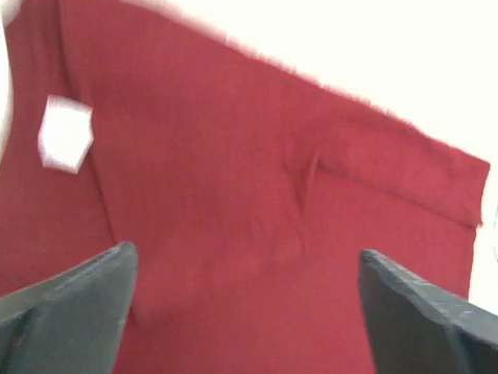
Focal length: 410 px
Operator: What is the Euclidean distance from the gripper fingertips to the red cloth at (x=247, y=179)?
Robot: The gap is 236 mm.
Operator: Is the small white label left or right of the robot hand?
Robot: Going by the photo, left.
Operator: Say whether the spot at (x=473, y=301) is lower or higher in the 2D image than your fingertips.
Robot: The spot at (x=473, y=301) is lower in the 2D image.
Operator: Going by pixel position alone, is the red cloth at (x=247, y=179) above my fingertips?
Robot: Yes.
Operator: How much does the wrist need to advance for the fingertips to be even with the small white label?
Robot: Approx. 142 mm.
